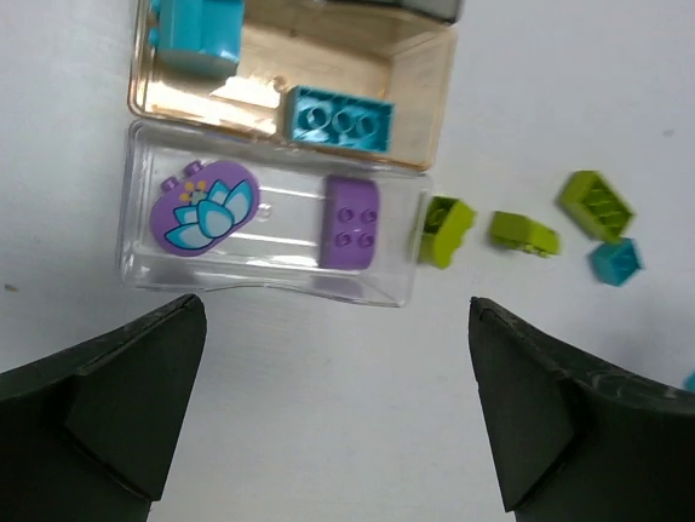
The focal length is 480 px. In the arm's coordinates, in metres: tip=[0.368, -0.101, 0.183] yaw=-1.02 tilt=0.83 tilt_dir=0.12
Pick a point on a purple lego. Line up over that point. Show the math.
Purple lego: at (351, 216)
Where the gripper would land: (233, 242)
Offset right in the image ≈ 0.070 m
Offset up in the image ≈ 0.017 m
Image right, in the arm's axes = (cos(yaw), sin(yaw)) = (cos(-1.02), sin(-1.02)) = (0.523, -0.852)
Image up, in the arm's axes = (-sin(yaw), cos(yaw)) = (0.852, 0.523)
Move = offset right × image right + offset up × image up = 0.070 × (0.523, -0.852) + 0.017 × (0.852, 0.523) = (0.051, -0.051) m
Goal = tip + move = (0.368, -0.101) + (0.051, -0.051) = (0.419, -0.152) m
Distance to move = √(0.051² + (-0.051)²) = 0.072 m
Lined up before moving (within 0.02 m)? 0.072 ≥ 0.02, so no
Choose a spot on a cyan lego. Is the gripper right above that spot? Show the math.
Cyan lego: at (197, 10)
Where the gripper would land: (233, 242)
Offset right in the image ≈ -0.024 m
Offset up in the image ≈ 0.117 m
Image right, in the arm's axes = (cos(yaw), sin(yaw)) = (cos(-1.02), sin(-1.02)) = (0.523, -0.852)
Image up, in the arm's axes = (-sin(yaw), cos(yaw)) = (0.852, 0.523)
Move = offset right × image right + offset up × image up = -0.024 × (0.523, -0.852) + 0.117 × (0.852, 0.523) = (0.087, 0.082) m
Goal = tip + move = (0.368, -0.101) + (0.087, 0.082) = (0.455, -0.019) m
Distance to move = √(0.087² + 0.082²) = 0.120 m
Lined up (within 0.02 m)? 0.120 ≥ 0.02, so no
